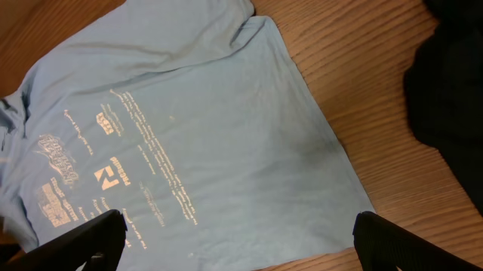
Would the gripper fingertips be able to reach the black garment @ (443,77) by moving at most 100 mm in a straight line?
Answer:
Nope.
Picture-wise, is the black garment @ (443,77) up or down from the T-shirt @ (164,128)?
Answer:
Up.
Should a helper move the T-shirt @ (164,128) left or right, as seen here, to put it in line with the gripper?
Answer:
Right.
